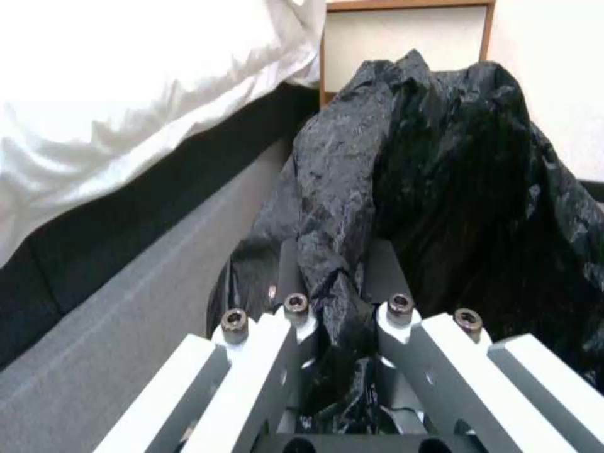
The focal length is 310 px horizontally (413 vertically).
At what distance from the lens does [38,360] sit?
0.357 m

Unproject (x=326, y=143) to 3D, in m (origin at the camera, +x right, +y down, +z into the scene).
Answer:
(0.010, -0.029, 0.139)

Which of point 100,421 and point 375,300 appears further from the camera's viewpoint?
point 100,421

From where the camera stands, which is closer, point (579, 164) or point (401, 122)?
point (401, 122)

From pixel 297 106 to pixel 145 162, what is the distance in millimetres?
567

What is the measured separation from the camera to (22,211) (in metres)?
0.295

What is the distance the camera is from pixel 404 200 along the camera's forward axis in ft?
0.538

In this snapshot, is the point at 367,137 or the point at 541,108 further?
the point at 541,108

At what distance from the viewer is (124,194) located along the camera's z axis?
0.427 m

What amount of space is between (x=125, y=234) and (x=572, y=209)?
1.610ft

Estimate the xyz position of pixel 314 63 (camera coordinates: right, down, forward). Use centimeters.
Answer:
(3.1, -33.1, 81.7)

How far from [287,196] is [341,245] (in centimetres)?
5.6

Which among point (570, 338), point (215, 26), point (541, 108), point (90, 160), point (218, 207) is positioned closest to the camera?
point (570, 338)

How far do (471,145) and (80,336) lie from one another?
459 millimetres

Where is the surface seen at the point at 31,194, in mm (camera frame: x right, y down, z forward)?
(-260, -25, 293)

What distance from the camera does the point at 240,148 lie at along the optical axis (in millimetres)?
675

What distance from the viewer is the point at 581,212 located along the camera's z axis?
0.177 meters

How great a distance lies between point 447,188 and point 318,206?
92 millimetres

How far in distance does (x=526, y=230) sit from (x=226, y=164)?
21.58 inches

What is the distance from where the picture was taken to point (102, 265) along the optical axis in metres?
0.420

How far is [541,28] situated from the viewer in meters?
0.851

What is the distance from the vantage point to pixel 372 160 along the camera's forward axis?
0.414 feet

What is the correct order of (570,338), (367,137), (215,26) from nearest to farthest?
(367,137) < (570,338) < (215,26)
